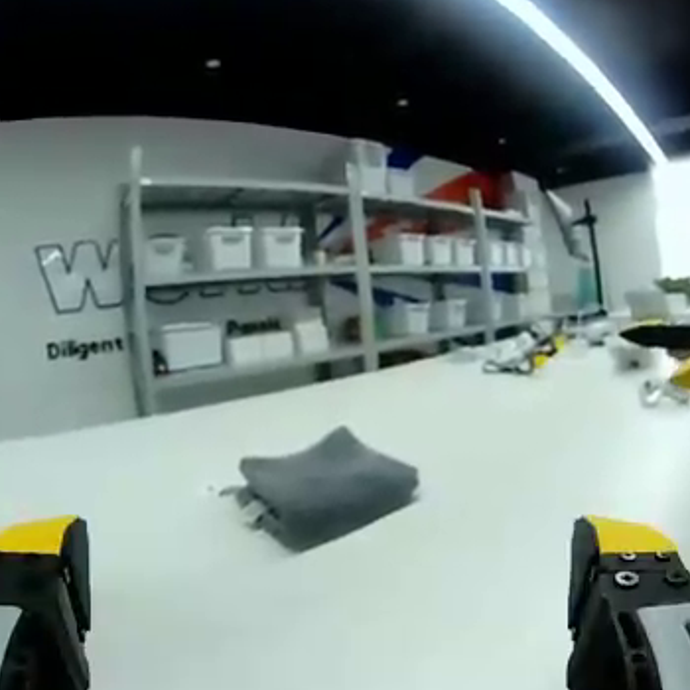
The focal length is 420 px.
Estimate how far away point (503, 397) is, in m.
0.959
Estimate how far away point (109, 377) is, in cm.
250.6
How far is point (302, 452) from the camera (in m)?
0.558
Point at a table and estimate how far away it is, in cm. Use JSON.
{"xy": [474, 657], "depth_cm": 22.3}
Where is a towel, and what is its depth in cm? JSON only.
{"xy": [326, 483], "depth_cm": 46.5}
